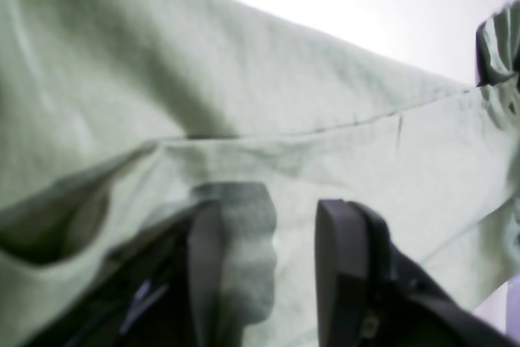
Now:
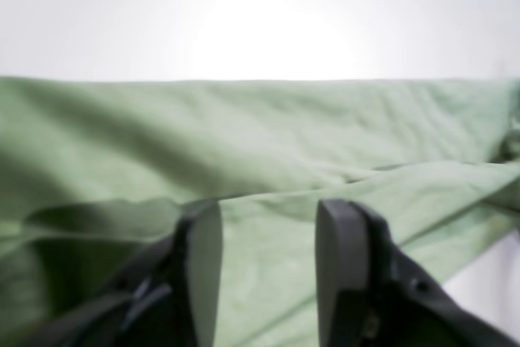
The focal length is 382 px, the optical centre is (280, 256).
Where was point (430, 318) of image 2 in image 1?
on the gripper
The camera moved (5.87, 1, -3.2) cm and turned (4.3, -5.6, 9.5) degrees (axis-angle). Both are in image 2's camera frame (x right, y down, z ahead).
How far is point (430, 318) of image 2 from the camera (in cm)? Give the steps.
Same point in image 1: it moves with the camera, so can't triangulate
Depth by eye ≈ 7.4 cm
